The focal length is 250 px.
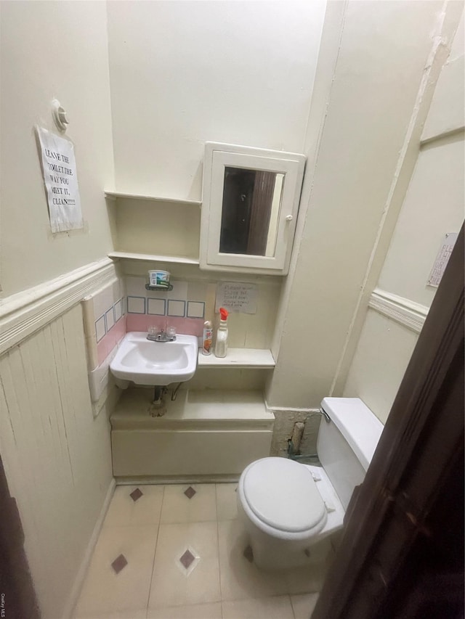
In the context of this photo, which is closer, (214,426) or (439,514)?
(439,514)

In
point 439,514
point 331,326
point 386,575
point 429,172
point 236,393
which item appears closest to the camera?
point 439,514

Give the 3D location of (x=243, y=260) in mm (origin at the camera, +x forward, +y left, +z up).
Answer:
(1265, -56, 248)

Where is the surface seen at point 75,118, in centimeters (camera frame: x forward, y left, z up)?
(86, 53, 65)

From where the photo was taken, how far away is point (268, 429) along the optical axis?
1.44 meters

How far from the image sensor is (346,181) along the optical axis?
1.06 m

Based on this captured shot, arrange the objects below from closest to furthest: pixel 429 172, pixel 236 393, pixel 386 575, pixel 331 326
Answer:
pixel 386 575 < pixel 429 172 < pixel 331 326 < pixel 236 393

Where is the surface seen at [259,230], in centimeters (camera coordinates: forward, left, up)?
(126, -13, 39)

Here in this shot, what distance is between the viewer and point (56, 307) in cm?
76

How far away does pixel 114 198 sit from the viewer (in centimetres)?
123

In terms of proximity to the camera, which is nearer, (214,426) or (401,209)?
(401,209)

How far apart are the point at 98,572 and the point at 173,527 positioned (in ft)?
1.11

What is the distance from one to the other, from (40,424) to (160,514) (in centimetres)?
99

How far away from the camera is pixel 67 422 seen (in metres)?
0.88

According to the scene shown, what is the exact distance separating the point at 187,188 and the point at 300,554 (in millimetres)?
1734

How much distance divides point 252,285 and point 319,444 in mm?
893

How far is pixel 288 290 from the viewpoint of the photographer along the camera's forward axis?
126 centimetres

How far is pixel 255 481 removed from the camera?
1.08 metres

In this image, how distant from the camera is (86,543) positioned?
109cm

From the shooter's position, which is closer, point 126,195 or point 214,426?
point 126,195

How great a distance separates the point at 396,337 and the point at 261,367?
0.67 m

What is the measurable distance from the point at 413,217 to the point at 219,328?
3.36 feet

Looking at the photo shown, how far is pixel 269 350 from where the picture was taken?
1544 millimetres
